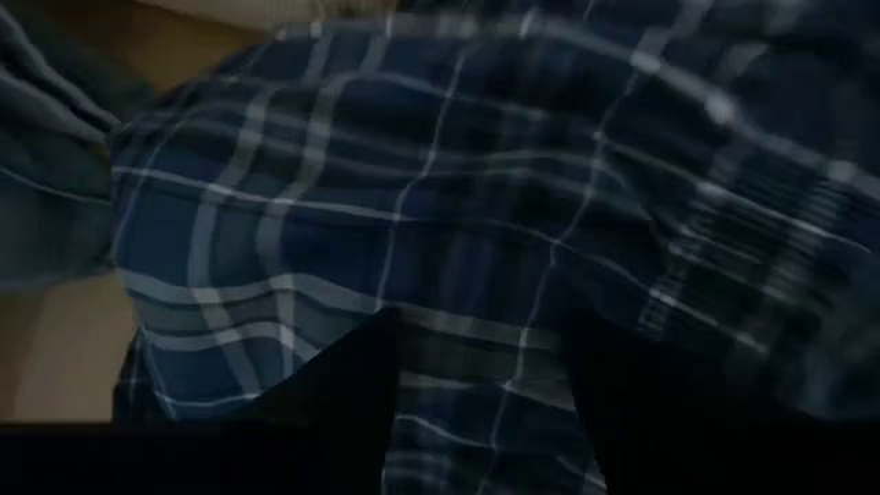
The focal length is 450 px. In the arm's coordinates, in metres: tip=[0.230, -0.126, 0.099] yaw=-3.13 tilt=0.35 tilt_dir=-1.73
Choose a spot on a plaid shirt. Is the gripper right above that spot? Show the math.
Plaid shirt: pixel (477, 167)
Going straight down, the gripper lands at: (484, 329)
Error right in the picture ≈ -0.003 m
Error up in the picture ≈ 0.040 m
Picture right, in the arm's axes = (cos(yaw), sin(yaw)) = (cos(-3.13), sin(-3.13)) = (-1.000, -0.012)
Picture up, in the arm's axes = (-sin(yaw), cos(yaw)) = (0.012, -1.000)
Move = error right * picture right + error up * picture up = -0.003 * (-1.000, -0.012) + 0.040 * (0.012, -1.000) = (0.003, -0.040) m
New position = tip + move = (0.230, -0.126) + (0.003, -0.040) = (0.233, -0.166) m
Distance to move = sqrt(0.003^2 + (-0.040)^2) = 0.040 m
Lined up (within 0.02 m)? 0.040 >= 0.02, so no
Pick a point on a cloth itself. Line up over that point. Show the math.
Cloth itself: pixel (59, 110)
Going straight down, the gripper lands at: (484, 329)
Error right in the picture ≈ -0.145 m
Error up in the picture ≈ 0.070 m
Picture right, in the arm's axes = (cos(yaw), sin(yaw)) = (cos(-3.13), sin(-3.13)) = (-1.000, -0.012)
Picture up, in the arm's axes = (-sin(yaw), cos(yaw)) = (0.012, -1.000)
Move = error right * picture right + error up * picture up = -0.145 * (-1.000, -0.012) + 0.070 * (0.012, -1.000) = (0.146, -0.068) m
New position = tip + move = (0.230, -0.126) + (0.146, -0.068) = (0.376, -0.194) m
Distance to move = sqrt(0.146^2 + (-0.068)^2) = 0.161 m
Lined up before the move (within 0.02 m)? 0.161 >= 0.02, so no
